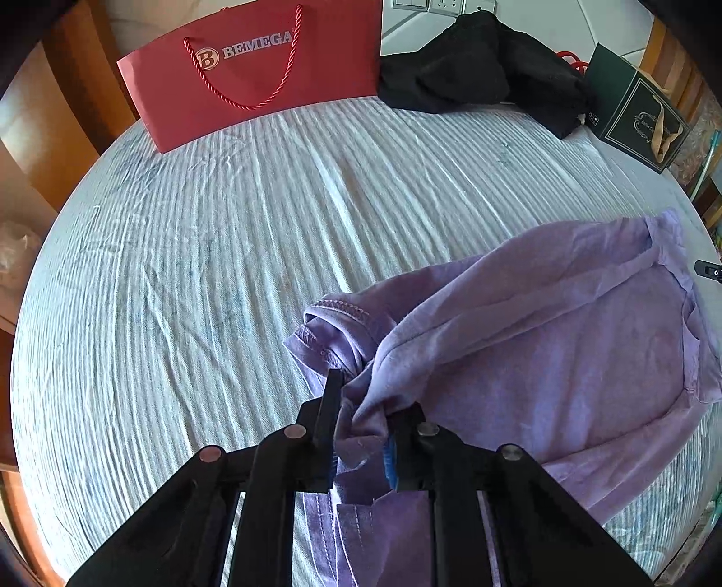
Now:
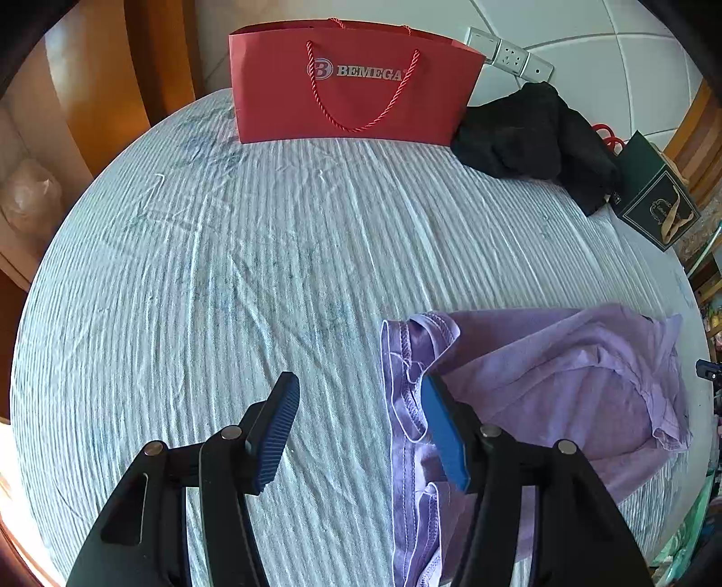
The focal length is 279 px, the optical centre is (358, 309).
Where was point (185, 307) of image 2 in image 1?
[111, 327]
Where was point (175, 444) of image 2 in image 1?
[116, 458]
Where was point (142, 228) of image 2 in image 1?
[83, 261]
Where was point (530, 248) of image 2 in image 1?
[485, 179]
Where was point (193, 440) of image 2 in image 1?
[126, 453]
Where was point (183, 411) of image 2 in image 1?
[116, 427]
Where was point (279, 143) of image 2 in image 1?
[194, 143]
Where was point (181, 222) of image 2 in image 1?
[109, 246]
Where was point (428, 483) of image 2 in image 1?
[342, 502]
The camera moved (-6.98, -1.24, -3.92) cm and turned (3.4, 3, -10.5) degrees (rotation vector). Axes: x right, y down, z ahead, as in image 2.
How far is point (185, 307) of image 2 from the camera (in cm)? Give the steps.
Match in image 1: (111, 327)
Lens distortion: too large to triangulate
Estimated depth ~ 18.2 cm
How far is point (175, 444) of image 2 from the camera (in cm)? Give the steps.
Match in image 1: (116, 458)
Lens distortion: too large to triangulate
Estimated depth ~ 14.1 cm
